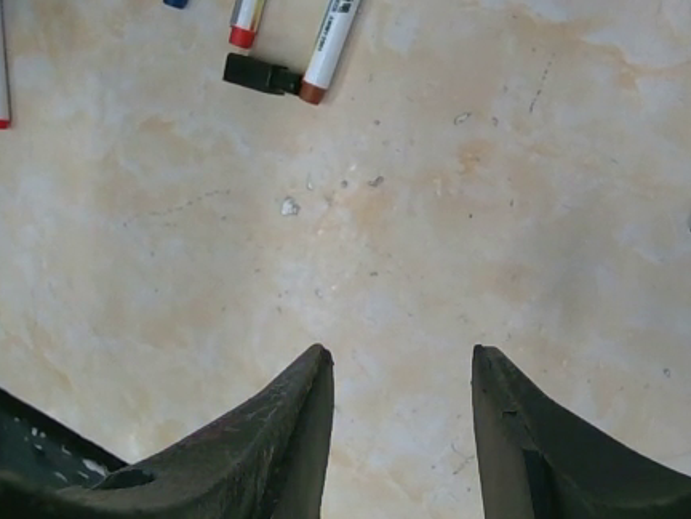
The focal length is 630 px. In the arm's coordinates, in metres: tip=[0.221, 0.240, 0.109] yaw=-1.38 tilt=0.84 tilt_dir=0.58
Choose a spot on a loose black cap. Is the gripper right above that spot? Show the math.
Loose black cap: at (263, 76)
Spot straight below the gripper: (508, 294)
Offset right in the picture ≈ -0.099 m
Offset up in the picture ≈ 0.084 m
Picture right, in the arm's axes = (cos(yaw), sin(yaw)) = (cos(-1.38), sin(-1.38)) = (0.190, -0.982)
Picture up, in the arm's axes = (-sin(yaw), cos(yaw)) = (0.982, 0.190)
Move = offset right * picture right + offset up * picture up = -0.099 * (0.190, -0.982) + 0.084 * (0.982, 0.190) = (0.064, 0.113) m
Target = tip + move = (0.221, 0.240) + (0.064, 0.113) = (0.285, 0.353) m
Distance to move = sqrt(0.064^2 + 0.113^2) = 0.130 m
Lined up (within 0.02 m)? 0.130 >= 0.02, so no
